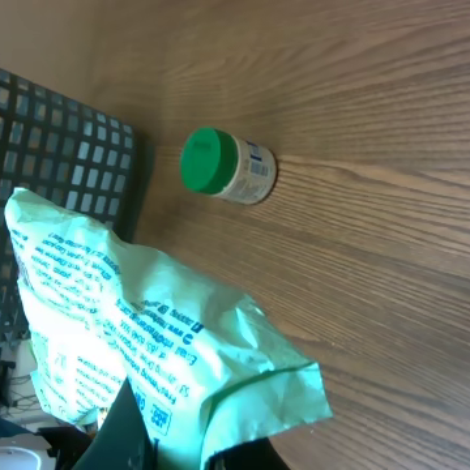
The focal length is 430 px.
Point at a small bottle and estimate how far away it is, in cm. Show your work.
Position in the image: (227, 165)
Endpoints: (181, 154), (275, 179)
Size in pixels = √((275 - 181)² + (179 - 154)²) = 97 px
Real size ≈ 10.1 cm
Depth = focal length · real size / size in pixels = 430 · 10.1 / 97 = 44.8 cm
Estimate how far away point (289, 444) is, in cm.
39.7
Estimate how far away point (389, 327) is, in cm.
33.7
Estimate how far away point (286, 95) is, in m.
0.461
